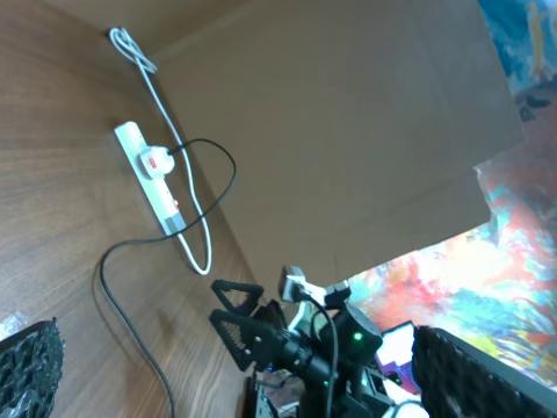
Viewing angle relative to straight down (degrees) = 83
